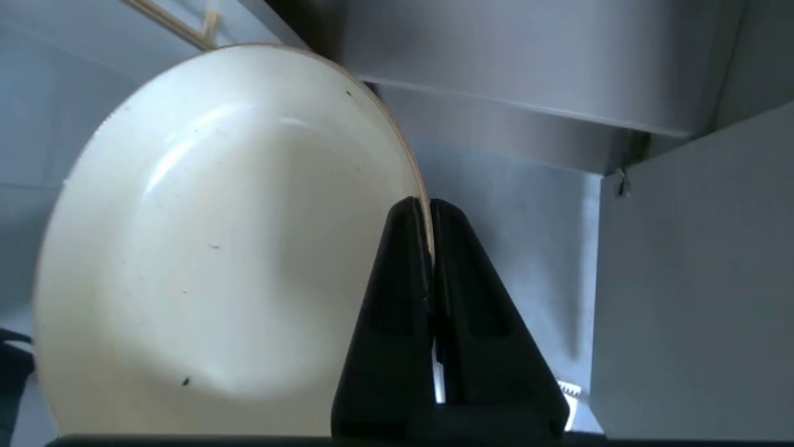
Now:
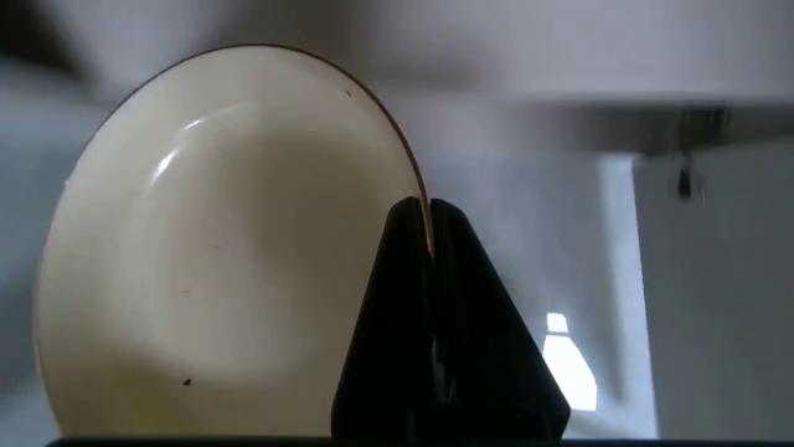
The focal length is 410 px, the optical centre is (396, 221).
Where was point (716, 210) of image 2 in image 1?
[634, 202]
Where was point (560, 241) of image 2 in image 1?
[546, 231]
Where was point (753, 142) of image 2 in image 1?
[650, 160]
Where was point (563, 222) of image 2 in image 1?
[550, 218]
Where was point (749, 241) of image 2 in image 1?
[643, 216]
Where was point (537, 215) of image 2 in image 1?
[533, 210]
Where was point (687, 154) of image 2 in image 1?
[624, 170]
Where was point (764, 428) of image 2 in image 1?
[638, 326]
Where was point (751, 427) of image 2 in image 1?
[633, 330]
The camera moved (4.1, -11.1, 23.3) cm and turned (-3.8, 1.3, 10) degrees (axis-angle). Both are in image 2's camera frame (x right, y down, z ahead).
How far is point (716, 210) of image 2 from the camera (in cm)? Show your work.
Match in image 1: (634, 202)
Lens distortion: small
Without the rotation = (634, 202) rotated by (3.8, -1.3, -10) degrees = (615, 135)
Shift in x = 615 − 716 = -101 px
Pixels from centre = 615 − 396 = 219 px
Depth = (focal length × move right − pixels from centre × move ahead) / shift = (410 × 4.1 − 219 × 23.3) / (-101) = (1681 − 5102.7) / (-101) = -3421.7 / (-101) = 33.9 cm
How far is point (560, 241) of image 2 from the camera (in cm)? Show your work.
Match in image 1: (546, 231)
Lens distortion: small
Without the rotation = (546, 231) rotated by (3.8, -1.3, -10) degrees = (533, 179)
Shift in y = 179 − 241 = -62 px
Pixels from centre = 179 − 221 = -42 px
Depth = (focal length × move down − pixels from centre × move ahead) / shift = (410 × (-11.1) − (-42) × 23.3) / (-62) = (-4551 − (-978.6)) / (-62) = -3572.4 / (-62) = 57.6 cm
